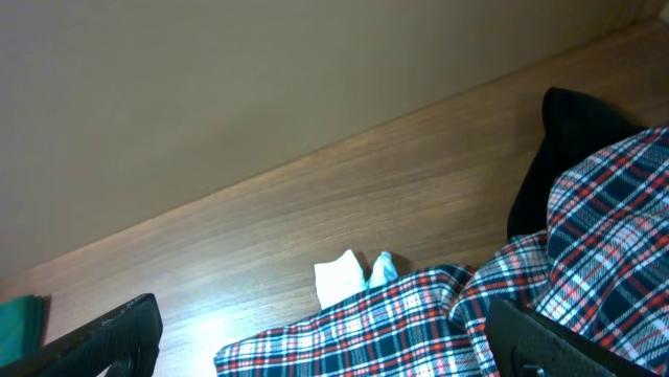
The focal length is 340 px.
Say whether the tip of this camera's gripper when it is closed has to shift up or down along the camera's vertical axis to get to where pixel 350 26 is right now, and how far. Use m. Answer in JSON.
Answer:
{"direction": "up", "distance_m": 0.230}

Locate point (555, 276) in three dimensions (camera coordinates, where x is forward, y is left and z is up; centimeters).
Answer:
(30.3, -20.3, -8.1)

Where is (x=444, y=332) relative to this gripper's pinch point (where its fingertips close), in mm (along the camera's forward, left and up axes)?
(255, -118, -115)

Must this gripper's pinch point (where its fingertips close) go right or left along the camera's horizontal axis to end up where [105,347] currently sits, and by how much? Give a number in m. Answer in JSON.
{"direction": "left", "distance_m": 0.047}

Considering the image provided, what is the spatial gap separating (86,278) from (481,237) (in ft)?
2.574

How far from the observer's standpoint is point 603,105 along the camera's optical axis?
42.3cm

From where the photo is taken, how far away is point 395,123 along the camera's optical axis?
0.576 metres

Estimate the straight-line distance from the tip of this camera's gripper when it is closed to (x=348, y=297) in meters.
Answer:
0.372

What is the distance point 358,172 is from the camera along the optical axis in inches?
22.26

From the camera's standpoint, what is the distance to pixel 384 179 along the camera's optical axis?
54.2 cm

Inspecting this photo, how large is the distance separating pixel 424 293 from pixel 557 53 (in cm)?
42.7

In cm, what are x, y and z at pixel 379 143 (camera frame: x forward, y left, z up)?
(57.1, -8.2, 7.3)

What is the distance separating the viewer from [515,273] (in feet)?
1.098

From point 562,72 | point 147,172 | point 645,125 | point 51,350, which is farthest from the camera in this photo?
point 147,172

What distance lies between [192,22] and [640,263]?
0.483 m

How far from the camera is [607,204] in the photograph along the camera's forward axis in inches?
12.41

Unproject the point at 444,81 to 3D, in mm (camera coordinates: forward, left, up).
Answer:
(525, -176, 165)

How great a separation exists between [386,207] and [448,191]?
95 millimetres

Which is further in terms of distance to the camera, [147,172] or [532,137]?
[147,172]

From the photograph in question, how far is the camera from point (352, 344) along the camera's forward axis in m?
0.419

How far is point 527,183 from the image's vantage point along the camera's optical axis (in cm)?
44.3

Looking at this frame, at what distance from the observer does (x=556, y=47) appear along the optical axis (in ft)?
1.656

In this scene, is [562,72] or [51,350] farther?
[562,72]

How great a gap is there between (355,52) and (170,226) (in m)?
0.499

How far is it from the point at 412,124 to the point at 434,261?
0.230m

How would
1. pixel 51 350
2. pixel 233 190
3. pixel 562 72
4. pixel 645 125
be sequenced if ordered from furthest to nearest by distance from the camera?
pixel 233 190 → pixel 562 72 → pixel 645 125 → pixel 51 350
